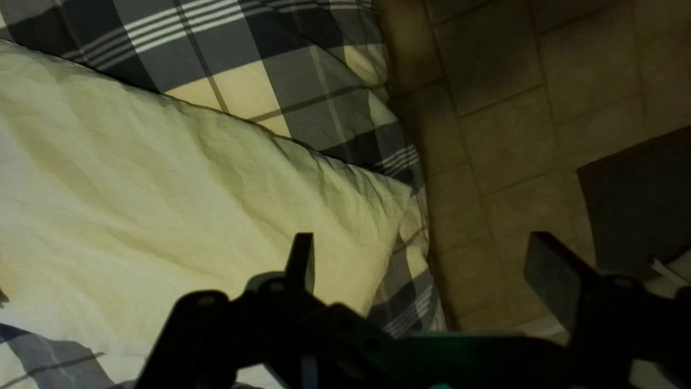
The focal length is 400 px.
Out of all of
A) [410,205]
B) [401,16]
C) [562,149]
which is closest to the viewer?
[410,205]

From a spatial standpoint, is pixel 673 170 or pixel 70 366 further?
pixel 673 170

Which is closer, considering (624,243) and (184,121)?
(184,121)

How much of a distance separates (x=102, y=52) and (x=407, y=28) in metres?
0.941

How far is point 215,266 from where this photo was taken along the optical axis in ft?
1.917

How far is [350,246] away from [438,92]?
34.80 inches

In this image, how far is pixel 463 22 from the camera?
1258mm

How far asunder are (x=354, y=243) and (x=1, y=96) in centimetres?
51.6

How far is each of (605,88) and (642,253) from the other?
0.695 meters

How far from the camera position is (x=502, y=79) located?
1.323 metres

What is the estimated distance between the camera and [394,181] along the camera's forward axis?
66.0 centimetres

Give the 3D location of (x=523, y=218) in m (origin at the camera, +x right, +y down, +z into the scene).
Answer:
(0.666, 0.078, 1.504)

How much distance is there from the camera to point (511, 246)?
1.543 m

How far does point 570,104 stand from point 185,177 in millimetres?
1315

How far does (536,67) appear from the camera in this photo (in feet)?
4.322

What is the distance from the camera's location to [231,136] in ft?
1.872

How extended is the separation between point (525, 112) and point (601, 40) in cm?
31.8

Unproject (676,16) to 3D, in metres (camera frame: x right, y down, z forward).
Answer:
(1.062, -0.586, 1.284)

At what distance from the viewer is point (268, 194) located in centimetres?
57.9

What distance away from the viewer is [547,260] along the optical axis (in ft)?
0.472

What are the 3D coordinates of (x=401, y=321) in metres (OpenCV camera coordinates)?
(0.105, 0.247, 0.788)

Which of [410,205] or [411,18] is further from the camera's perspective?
[411,18]

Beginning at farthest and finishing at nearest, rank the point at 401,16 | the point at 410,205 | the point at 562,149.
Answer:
the point at 562,149
the point at 401,16
the point at 410,205
